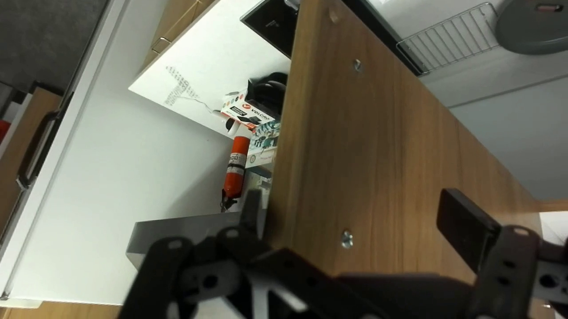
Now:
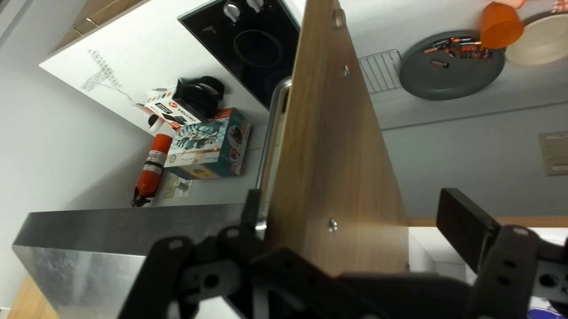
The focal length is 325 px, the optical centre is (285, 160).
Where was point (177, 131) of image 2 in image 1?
[253, 131]
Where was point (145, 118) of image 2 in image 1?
[222, 123]
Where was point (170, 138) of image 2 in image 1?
[248, 139]
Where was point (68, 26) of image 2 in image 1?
[147, 49]
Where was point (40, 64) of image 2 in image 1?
[129, 88]
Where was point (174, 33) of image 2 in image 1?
[239, 34]
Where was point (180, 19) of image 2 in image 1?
[242, 20]
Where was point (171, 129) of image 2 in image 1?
[247, 130]
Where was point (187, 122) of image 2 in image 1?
[261, 121]
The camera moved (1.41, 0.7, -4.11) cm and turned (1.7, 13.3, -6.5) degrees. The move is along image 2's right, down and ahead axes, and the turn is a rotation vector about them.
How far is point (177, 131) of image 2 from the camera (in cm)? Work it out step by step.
Match in image 1: (253, 131)
Lens distortion: small
Without the rotation = (253, 131) rotated by (-1.7, -13.3, 6.5) degrees = (177, 131)
Parallax in x = 177 - 177 = 0 px, too small to triangulate
Depth by eye: about 143.7 cm
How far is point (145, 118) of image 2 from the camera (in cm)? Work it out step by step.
Match in image 1: (222, 123)
Lens distortion: small
Without the rotation = (222, 123) rotated by (-1.7, -13.3, 6.5) degrees = (144, 118)
Parallax in x = 144 - 145 = -1 px, too small to triangulate
Depth by eye: about 146.2 cm
